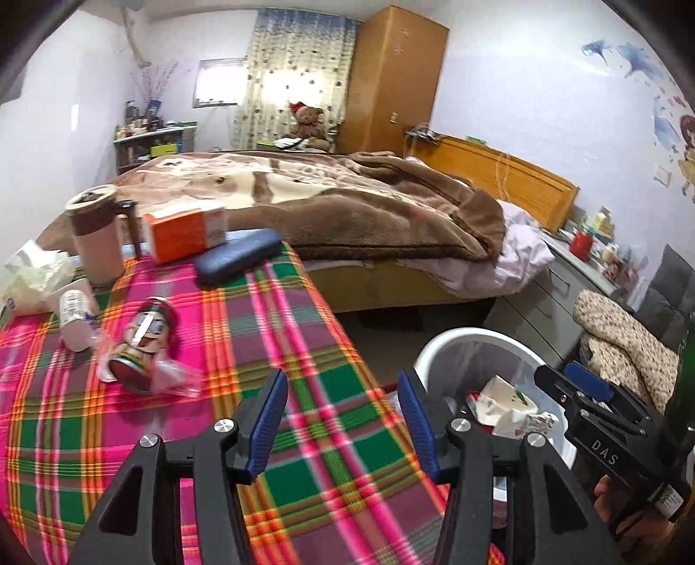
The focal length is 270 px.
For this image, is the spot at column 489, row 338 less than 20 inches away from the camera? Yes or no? Yes.
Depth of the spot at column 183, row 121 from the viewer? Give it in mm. 1736 millimeters.
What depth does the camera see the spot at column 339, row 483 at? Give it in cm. 16.7 centimeters.
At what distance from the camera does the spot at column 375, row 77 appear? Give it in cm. 147.6 centimeters.
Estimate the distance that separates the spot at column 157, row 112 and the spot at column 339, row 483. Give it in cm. 298.9 centimeters.
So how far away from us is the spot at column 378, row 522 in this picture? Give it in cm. 14.4 centimeters.
